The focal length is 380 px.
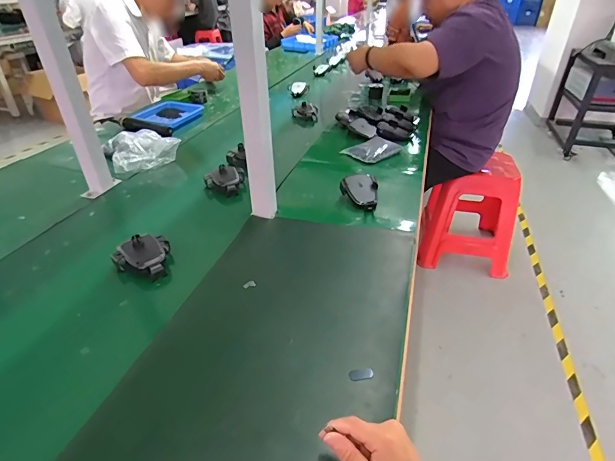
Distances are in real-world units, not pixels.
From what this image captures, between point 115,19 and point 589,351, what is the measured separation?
1.985 m

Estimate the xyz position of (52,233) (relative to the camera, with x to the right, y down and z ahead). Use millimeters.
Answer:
(-487, 6, 718)

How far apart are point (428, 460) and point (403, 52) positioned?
130.6 centimetres

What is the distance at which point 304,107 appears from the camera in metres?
1.278

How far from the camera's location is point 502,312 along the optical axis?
1460 mm

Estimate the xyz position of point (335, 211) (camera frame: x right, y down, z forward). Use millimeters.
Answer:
(62, -41, 826)

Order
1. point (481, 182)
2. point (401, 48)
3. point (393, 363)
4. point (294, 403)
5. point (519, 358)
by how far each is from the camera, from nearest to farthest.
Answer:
point (294, 403), point (393, 363), point (401, 48), point (519, 358), point (481, 182)

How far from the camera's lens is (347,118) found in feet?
3.784

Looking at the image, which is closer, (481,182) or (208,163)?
(481,182)

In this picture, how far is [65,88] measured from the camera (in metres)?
0.754

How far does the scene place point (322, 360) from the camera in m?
0.505

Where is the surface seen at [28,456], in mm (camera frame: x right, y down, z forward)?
(-402, 326, 542)

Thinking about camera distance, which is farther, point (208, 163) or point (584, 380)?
point (208, 163)

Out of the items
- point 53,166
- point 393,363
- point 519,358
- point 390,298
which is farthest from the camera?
point 519,358

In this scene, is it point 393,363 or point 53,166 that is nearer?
point 393,363

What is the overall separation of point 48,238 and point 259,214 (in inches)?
15.69

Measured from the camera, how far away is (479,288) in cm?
154.3

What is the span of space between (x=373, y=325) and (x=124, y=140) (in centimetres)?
82.9

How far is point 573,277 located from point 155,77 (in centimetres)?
185.4

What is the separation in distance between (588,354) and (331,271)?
117.5 centimetres

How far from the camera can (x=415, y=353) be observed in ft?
4.552

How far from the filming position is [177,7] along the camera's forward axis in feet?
4.806

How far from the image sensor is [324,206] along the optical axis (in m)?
0.845
